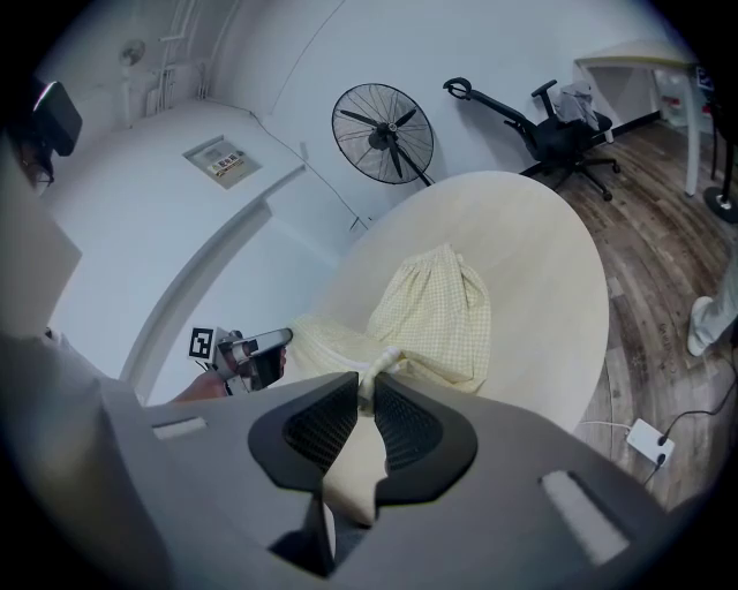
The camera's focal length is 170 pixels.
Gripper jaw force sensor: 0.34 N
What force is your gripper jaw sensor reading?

0.34 N

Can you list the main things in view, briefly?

Checked cloth, round table, fans, office chair, hand-held gripper, power strip

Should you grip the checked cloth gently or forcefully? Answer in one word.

Gently

Determine whether the spot at pixel (376,151) is positioned at a distance of less than 20 inches from the camera. Reply YES or NO.

NO

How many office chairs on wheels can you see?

I can see one office chair on wheels.

Depth reading at the standing fan at pixel (383,133)?

37.4 inches

